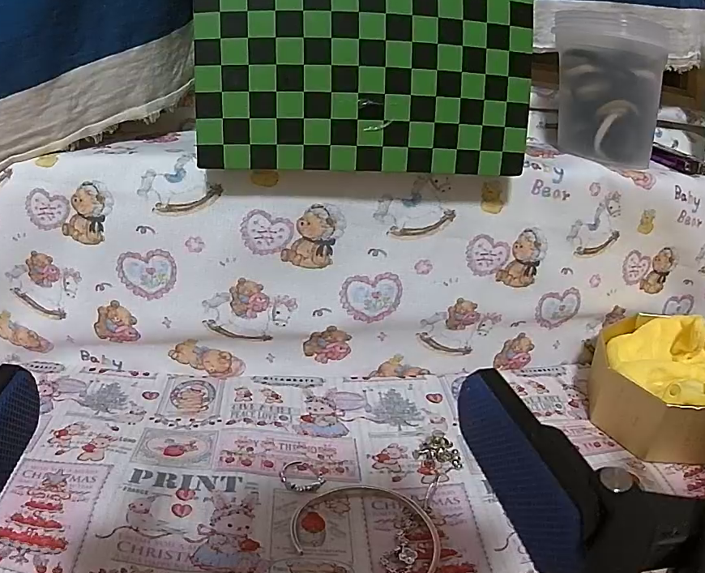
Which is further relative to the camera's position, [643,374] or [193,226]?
[643,374]

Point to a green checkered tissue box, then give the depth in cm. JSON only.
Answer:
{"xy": [361, 49], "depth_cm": 21.7}

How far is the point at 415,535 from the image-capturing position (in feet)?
0.682

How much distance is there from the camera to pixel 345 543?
0.200 metres

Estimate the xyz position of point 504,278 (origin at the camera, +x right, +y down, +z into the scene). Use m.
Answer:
(0.096, -0.003, 0.304)

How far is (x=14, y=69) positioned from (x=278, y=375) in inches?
9.74

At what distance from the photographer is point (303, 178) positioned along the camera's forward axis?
0.263 m

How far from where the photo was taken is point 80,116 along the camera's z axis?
0.825 ft

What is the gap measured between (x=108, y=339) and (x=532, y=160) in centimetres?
29.6

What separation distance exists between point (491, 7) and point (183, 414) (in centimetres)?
27.6

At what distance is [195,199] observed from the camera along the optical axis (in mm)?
260

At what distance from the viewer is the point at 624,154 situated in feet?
1.011

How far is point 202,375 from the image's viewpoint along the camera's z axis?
0.311 metres

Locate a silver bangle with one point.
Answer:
(426,519)

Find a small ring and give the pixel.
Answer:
[302,476]

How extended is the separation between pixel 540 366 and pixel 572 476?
0.283 metres

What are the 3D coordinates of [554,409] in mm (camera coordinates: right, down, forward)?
(133, 80, 297)

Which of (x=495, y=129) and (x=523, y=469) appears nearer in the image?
(x=523, y=469)

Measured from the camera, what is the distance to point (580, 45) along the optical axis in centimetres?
29.1

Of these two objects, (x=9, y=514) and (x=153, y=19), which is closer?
(x=9, y=514)
